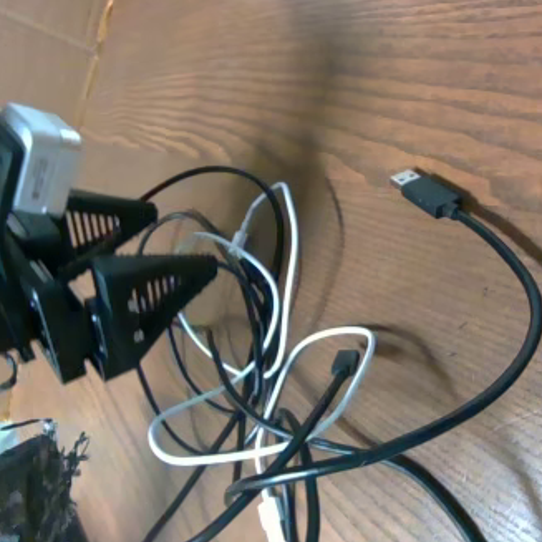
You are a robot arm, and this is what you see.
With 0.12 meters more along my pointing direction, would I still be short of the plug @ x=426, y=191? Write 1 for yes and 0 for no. 1
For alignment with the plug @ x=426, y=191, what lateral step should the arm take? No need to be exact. right 5 centimeters
